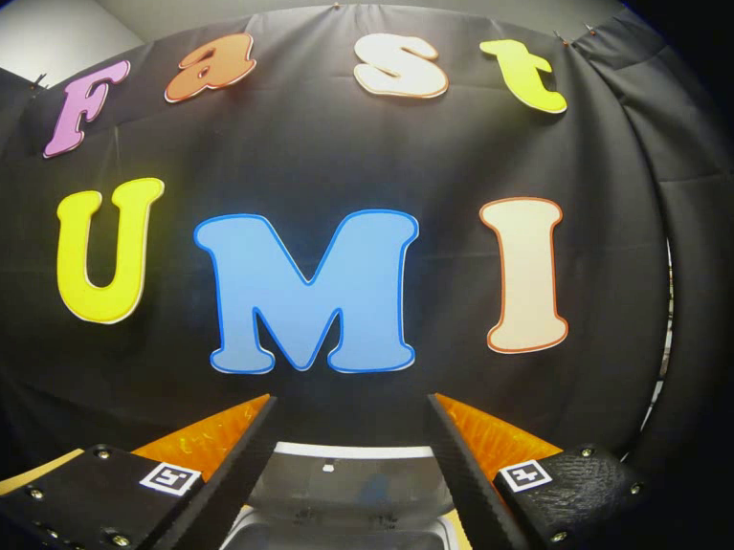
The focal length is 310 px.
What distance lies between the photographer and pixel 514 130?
461mm

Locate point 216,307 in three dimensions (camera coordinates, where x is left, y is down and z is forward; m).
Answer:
(0.235, 0.058, 0.437)

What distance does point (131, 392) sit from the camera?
0.422 m

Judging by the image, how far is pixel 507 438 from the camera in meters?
0.097

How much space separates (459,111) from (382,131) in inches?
6.16

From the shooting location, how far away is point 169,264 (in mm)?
429

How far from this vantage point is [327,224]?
446 millimetres

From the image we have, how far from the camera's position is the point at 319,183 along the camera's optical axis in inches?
17.55

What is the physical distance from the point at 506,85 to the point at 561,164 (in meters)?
0.215

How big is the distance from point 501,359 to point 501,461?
1.387ft

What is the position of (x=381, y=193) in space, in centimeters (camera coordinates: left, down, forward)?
(-2.3, -14.0, 45.0)

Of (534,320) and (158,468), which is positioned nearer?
(158,468)

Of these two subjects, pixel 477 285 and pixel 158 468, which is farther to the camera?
pixel 477 285

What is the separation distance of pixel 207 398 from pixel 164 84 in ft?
2.425

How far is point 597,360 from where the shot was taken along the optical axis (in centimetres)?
45.1

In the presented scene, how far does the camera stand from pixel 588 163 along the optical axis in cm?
46.0

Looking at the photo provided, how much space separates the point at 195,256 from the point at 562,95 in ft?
2.733

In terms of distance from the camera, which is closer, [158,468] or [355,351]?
[158,468]

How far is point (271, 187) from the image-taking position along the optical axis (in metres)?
0.442

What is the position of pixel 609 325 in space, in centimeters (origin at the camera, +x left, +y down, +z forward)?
(-47.4, 11.2, 45.0)

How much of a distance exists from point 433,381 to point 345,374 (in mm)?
140
